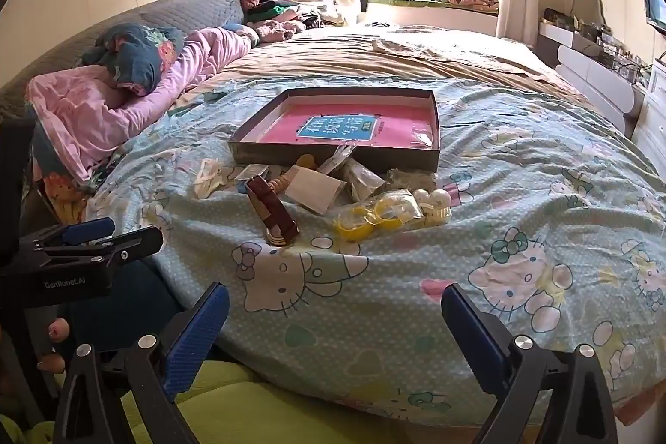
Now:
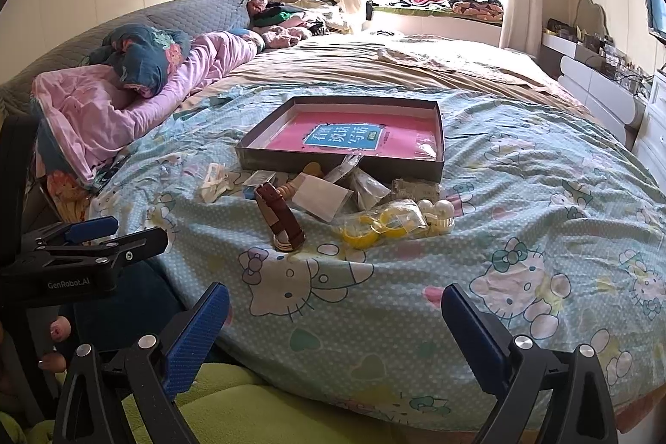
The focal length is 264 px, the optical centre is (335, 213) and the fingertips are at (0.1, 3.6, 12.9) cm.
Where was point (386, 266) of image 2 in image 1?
[381, 259]
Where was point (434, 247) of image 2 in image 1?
[431, 238]
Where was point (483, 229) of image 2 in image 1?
[482, 218]
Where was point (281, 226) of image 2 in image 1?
[273, 220]
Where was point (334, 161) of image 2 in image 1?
[327, 153]
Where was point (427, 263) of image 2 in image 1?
[424, 255]
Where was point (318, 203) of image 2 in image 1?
[312, 195]
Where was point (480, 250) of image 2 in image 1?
[479, 241]
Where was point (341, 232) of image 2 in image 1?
[335, 225]
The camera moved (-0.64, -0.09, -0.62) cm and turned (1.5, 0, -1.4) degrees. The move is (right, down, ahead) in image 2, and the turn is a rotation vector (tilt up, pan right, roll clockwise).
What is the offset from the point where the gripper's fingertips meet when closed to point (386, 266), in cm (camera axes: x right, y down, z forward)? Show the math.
Match in image 1: (381, 259)
Lens distortion: small
Corrected for the turn = (381, 259) rotated by (-1.5, 0, 1.4) degrees = (380, 267)
Parallax in x = 380 − 386 = -6 px, too small to triangulate
Depth ≈ 22.6 cm
Right of the camera ≈ 4.5 cm
Down from the camera ≈ 4.7 cm
Offset = (right, down, depth) − fingertips = (4.5, 4.7, 22.6) − (0.1, 3.6, 12.9) = (4.4, 1.1, 9.7) cm
Between the fingers? no
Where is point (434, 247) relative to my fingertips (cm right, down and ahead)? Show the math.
Match in image 1: (431, 238)
Lens distortion: small
Corrected for the turn = (431, 238) rotated by (-1.5, 0, 1.4) degrees = (431, 247)
Parallax in x = 431 − 434 = -3 px, too small to triangulate
Depth ≈ 23.6 cm
Right of the camera ≈ 9.4 cm
Down from the camera ≈ 3.3 cm
Offset = (right, down, depth) − fingertips = (9.4, 3.3, 23.6) − (0.1, 3.6, 12.9) = (9.3, -0.3, 10.7) cm
Between the fingers? no
